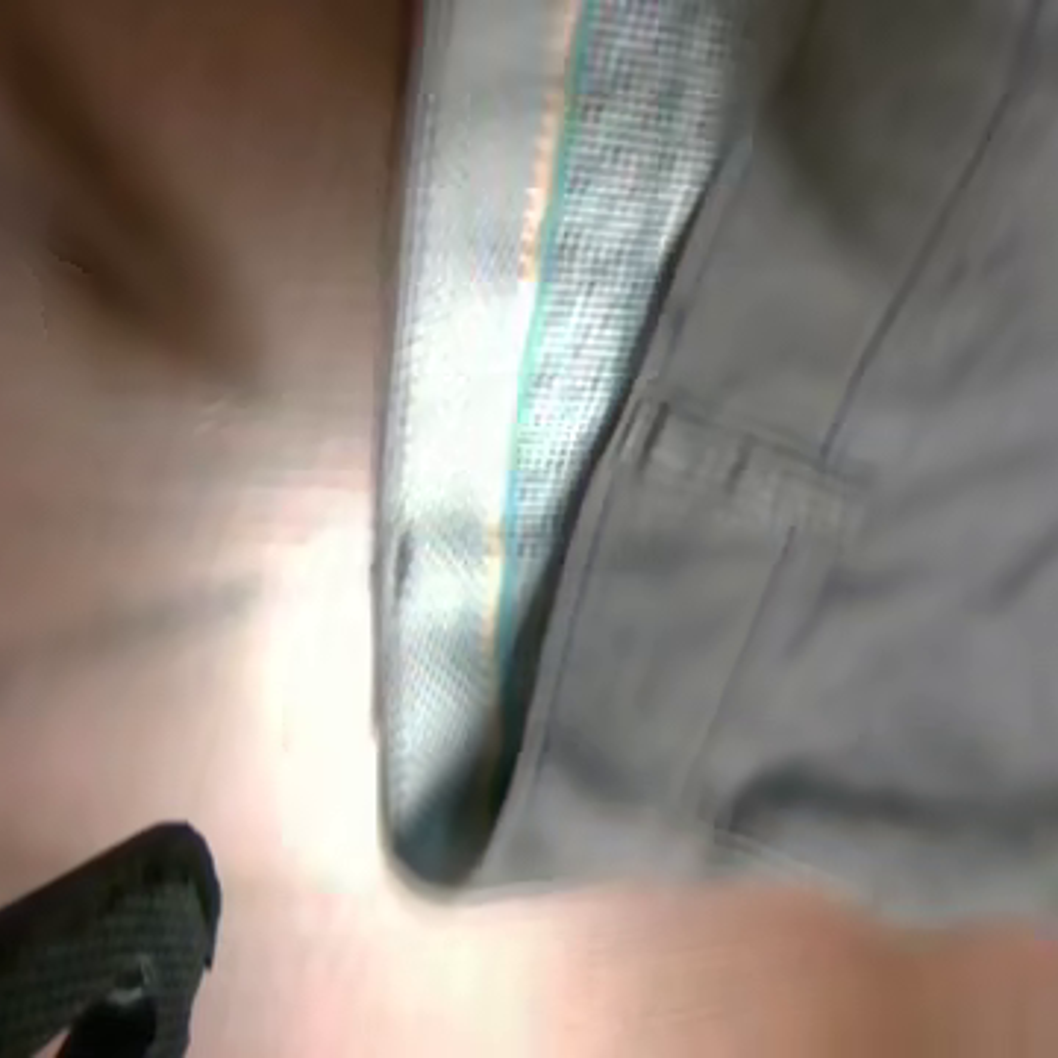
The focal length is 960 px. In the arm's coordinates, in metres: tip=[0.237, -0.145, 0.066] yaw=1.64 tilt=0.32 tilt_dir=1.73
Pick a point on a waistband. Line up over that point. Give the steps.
Waistband: at (498, 442)
Where the gripper would land: (514, 549)
Error right in the picture ~ -0.002 m
Error up in the picture ~ 0.019 m
Picture right, in the arm's axes = (cos(yaw), sin(yaw)) = (cos(1.64), sin(1.64)) = (-0.069, 0.998)
Picture up, in the arm's axes = (-sin(yaw), cos(yaw)) = (-0.998, -0.069)
Move = error right * picture right + error up * picture up = -0.002 * (-0.069, 0.998) + 0.019 * (-0.998, -0.069) = (-0.019, -0.003) m
New position = tip + move = (0.237, -0.145) + (-0.019, -0.003) = (0.218, -0.148) m
Length of the move = sqrt((-0.019)**2 + (-0.003)**2) = 0.019 m
Lined up before moving (within 0.02 m)? 0.019 < 0.02, so yes
